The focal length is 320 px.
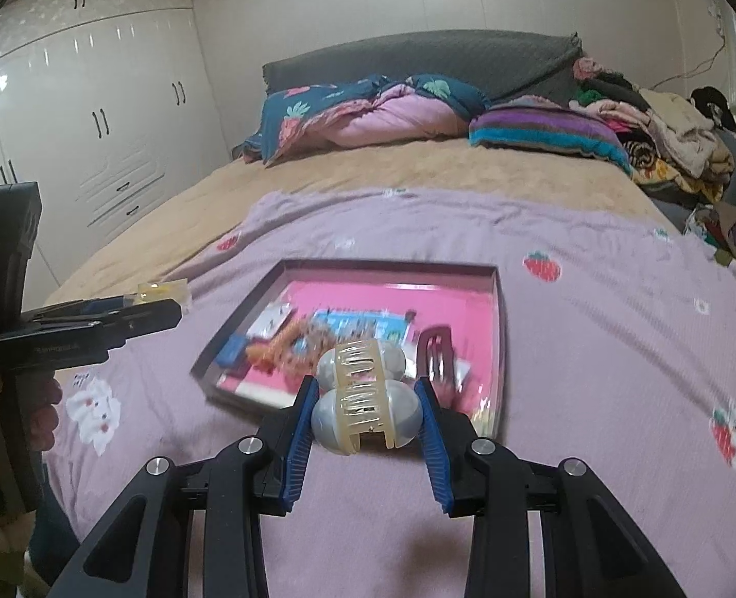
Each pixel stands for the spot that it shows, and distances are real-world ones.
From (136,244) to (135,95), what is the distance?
71.49 inches

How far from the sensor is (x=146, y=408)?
30.3 centimetres

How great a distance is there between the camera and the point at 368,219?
58.5 centimetres

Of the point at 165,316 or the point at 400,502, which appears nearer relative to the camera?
the point at 165,316

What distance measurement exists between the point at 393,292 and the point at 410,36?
6.612ft

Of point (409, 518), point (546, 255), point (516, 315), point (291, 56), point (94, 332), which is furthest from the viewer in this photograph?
point (291, 56)

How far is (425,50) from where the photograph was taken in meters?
1.481

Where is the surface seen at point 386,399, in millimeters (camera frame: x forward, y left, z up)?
(104, -6, -34)

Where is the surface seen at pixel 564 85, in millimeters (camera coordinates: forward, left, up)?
(1280, -1163, 1272)

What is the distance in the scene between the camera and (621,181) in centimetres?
67.0

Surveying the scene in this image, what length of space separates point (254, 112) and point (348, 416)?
112.14 inches

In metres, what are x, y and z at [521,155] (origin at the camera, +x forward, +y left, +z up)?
(0.885, -0.510, 0.477)

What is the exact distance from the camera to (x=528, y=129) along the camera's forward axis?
2.921 feet

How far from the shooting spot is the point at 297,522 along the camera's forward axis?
0.655 feet

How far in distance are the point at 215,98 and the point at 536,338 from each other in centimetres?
312.0

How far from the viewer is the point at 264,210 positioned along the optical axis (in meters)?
0.686

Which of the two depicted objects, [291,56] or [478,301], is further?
[291,56]

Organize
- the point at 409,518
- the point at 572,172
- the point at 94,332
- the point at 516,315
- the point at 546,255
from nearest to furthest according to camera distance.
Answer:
the point at 94,332 < the point at 409,518 < the point at 516,315 < the point at 546,255 < the point at 572,172

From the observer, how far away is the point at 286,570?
0.166 m

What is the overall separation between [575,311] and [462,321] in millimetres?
144

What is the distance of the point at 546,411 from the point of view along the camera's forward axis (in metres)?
0.238

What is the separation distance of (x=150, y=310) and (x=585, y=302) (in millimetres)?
437

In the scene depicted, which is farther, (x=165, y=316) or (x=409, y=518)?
(x=409, y=518)
